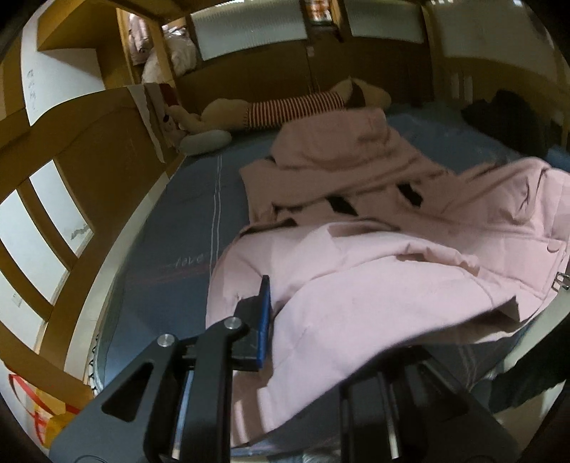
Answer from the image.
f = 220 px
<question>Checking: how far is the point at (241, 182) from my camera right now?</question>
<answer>0.618 m or so.</answer>
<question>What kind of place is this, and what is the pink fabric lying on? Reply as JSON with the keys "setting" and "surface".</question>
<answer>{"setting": "bedroom", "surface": "bed"}</answer>
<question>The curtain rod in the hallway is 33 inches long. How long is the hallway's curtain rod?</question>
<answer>33 inches</answer>
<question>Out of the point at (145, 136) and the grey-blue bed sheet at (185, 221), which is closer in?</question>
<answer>The grey-blue bed sheet at (185, 221), it seems.</answer>
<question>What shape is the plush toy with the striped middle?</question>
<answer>It is long and roughly cylindrical, like a bolster.</answer>
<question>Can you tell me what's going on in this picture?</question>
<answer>A dark gripper is at a wooden-framed bed where a pink cover lies rumpled over a dark blue-grey sheet, with a long plush toy near the far end.</answer>
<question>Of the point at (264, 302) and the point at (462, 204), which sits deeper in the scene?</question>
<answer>The point at (462, 204) is the farther one.</answer>
